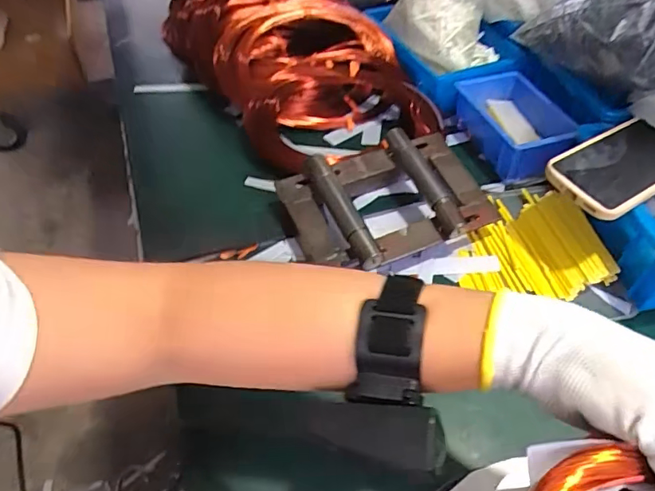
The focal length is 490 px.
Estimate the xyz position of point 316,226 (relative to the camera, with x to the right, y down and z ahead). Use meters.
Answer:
(-0.009, -0.019, 0.517)

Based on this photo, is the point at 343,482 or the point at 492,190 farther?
the point at 492,190

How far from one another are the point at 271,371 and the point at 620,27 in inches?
18.95

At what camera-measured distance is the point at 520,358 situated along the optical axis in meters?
0.238

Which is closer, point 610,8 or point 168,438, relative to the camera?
point 610,8

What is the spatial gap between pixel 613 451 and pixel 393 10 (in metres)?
0.642

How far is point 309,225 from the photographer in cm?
51.6

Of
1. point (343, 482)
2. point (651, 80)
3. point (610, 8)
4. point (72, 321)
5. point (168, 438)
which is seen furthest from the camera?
point (168, 438)

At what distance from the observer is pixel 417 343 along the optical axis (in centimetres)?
24.8

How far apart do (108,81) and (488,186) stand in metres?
1.550

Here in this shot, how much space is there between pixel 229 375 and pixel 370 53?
1.660 ft

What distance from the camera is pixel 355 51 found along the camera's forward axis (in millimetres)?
656

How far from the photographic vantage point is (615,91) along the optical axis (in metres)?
0.514

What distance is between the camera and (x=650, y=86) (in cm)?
46.6

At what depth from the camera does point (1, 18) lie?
2.006m

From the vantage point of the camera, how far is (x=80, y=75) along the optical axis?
5.771 feet

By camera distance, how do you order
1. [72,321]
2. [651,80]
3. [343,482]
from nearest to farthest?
[72,321], [343,482], [651,80]

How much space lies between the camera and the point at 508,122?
62.5 centimetres

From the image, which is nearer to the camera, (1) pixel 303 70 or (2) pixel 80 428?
(1) pixel 303 70

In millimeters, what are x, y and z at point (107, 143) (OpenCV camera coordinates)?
(-759, -357, 1842)

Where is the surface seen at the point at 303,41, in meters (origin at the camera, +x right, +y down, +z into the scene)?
(-0.031, -0.291, 0.721)

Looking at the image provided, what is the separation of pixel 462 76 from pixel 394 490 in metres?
0.483

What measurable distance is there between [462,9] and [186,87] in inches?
15.08
